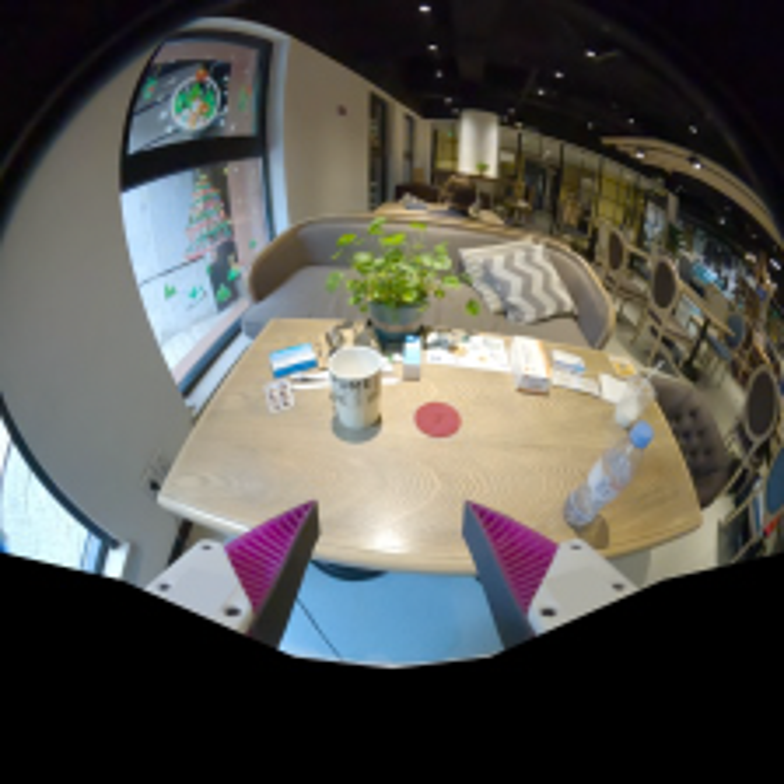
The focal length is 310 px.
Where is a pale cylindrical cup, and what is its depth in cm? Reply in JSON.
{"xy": [355, 390], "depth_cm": 48.5}
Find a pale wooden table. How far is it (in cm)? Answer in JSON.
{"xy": [351, 484], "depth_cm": 47.4}
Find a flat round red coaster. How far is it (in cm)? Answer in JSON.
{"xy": [439, 418], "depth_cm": 58.7}
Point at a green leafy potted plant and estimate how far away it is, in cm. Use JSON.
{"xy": [400, 281], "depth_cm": 63.7}
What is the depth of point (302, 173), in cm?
164.1
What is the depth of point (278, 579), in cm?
8.1
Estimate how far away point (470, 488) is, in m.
0.473
